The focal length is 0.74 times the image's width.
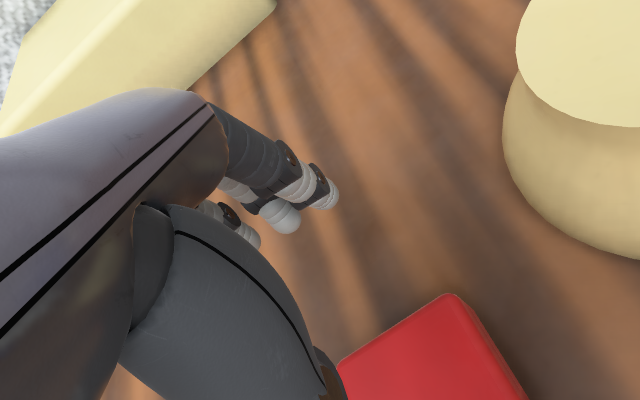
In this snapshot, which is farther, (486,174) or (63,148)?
(486,174)

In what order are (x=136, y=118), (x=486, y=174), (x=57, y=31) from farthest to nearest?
(x=57, y=31) > (x=486, y=174) > (x=136, y=118)

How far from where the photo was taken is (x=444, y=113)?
25.5 centimetres

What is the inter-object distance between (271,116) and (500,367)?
0.794 ft

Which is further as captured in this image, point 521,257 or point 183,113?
point 521,257

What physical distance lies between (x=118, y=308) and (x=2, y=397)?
1.8 centimetres

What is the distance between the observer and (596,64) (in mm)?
154

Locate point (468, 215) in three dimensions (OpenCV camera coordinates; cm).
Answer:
(6.9, 0.7, 21.9)

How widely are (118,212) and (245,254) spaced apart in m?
0.023

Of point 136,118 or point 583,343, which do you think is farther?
point 583,343

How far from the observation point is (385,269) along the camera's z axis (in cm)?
23.2

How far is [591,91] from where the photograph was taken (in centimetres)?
15.1

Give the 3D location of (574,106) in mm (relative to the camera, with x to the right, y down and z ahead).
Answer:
(81, -30, 152)

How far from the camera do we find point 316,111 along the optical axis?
0.321 m

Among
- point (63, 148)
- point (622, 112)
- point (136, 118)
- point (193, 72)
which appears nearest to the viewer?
point (63, 148)

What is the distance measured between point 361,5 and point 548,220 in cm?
22.4

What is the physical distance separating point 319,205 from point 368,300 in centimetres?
6.2

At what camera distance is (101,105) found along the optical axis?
3.79 inches

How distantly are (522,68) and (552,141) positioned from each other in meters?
0.029

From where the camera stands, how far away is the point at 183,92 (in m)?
0.115

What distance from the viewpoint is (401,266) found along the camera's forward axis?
0.228 meters

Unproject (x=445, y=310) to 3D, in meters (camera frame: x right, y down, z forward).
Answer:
(0.047, 0.042, 0.178)

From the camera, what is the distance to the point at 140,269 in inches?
2.83
